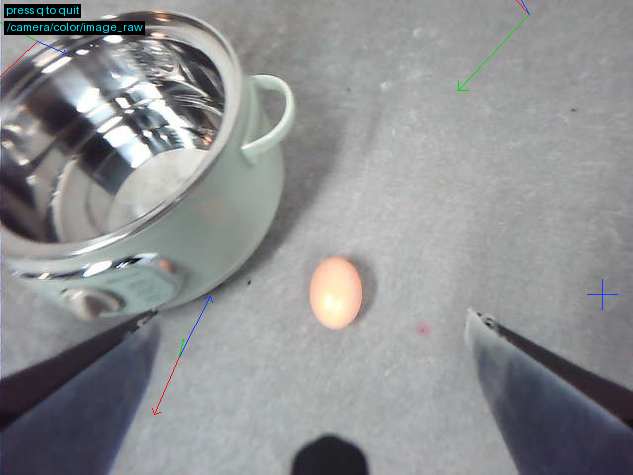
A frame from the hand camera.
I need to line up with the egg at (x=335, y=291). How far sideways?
right by 0.009 m
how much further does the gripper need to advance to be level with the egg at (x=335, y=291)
0.195 m
